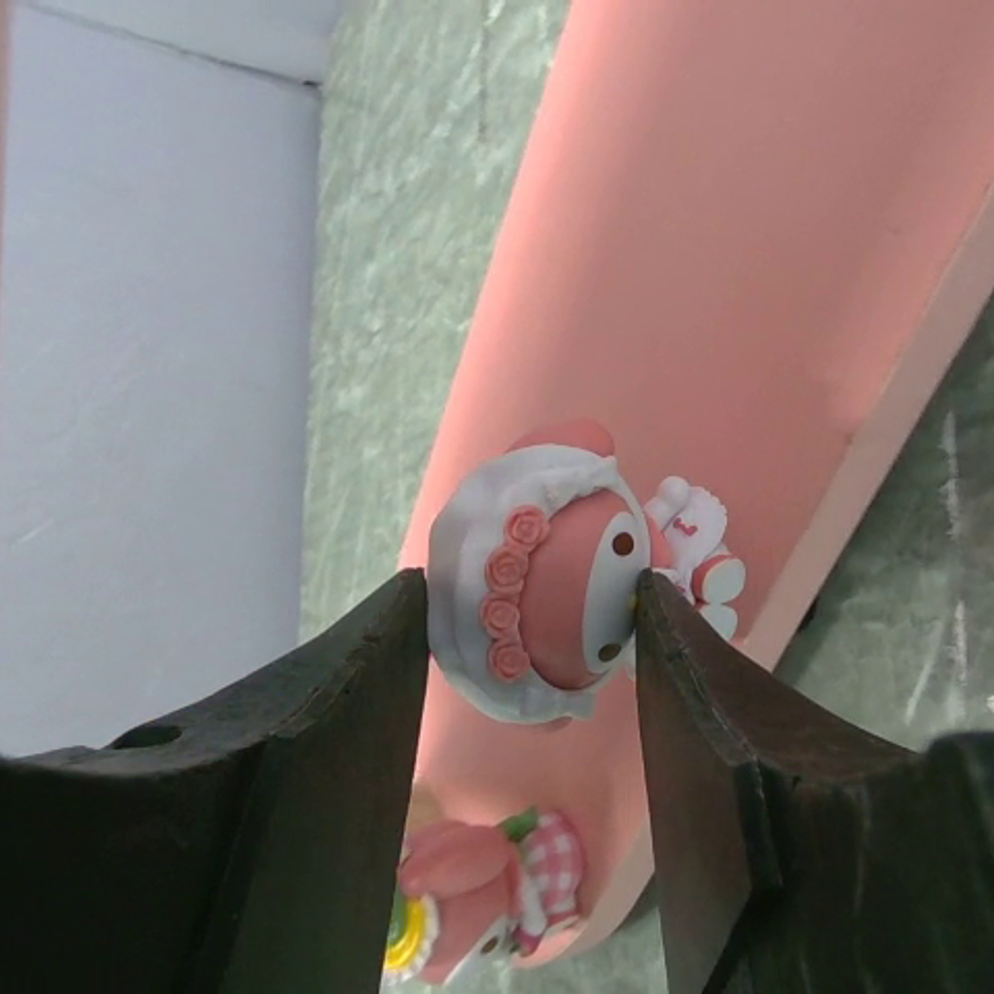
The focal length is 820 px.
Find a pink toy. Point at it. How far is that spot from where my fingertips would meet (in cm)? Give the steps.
Where the fingertips would meet: at (531, 593), depth: about 14.9 cm
Pink toy: at (541, 543), depth: about 13.8 cm
Ahead = object depth - fingertip depth = 13.8 - 14.9 = -1.1 cm
Right of the fingertips: about 0.2 cm
Down from the fingertips: about -1.0 cm
Straight-line distance = sqrt(ahead^2 + right^2 + down^2) = sqrt((-1.1)^2 + 0.2^2 + (-1.0)^2) = 1.5 cm
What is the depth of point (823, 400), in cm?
16.8
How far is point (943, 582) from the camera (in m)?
0.17
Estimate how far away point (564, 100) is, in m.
0.26
